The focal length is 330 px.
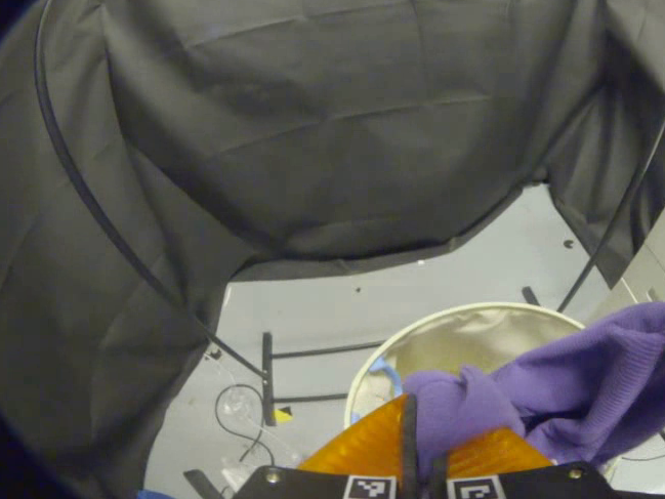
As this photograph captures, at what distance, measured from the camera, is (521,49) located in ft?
2.307

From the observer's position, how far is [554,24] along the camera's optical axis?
24.28 inches

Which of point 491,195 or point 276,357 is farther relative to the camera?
point 491,195

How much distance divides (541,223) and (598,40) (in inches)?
35.02

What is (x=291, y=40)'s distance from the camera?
68.5 cm

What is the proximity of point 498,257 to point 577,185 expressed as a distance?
1.769ft

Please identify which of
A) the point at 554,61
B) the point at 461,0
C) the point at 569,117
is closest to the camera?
the point at 461,0

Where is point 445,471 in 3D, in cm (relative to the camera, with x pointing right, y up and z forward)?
(2.7, -7.6, 7.2)

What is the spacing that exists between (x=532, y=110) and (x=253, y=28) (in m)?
0.941

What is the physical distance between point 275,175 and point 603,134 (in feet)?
4.060

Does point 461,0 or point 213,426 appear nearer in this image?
point 461,0

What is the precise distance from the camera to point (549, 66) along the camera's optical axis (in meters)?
0.748

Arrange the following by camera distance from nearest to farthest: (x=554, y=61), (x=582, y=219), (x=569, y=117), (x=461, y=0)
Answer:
1. (x=461, y=0)
2. (x=554, y=61)
3. (x=569, y=117)
4. (x=582, y=219)

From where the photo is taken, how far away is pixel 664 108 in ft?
0.880

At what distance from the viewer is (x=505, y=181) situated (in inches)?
41.62

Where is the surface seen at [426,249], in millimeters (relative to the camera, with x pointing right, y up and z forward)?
(337, -1, 1142)

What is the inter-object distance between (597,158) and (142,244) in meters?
1.643

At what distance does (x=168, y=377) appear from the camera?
90.5 centimetres

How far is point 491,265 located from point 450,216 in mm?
250

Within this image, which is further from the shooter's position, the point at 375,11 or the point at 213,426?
the point at 213,426

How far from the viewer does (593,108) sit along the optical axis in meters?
0.841

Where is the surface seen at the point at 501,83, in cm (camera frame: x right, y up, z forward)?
(48.9, 58.8, 78.7)

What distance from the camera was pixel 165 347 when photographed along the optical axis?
2.919 ft
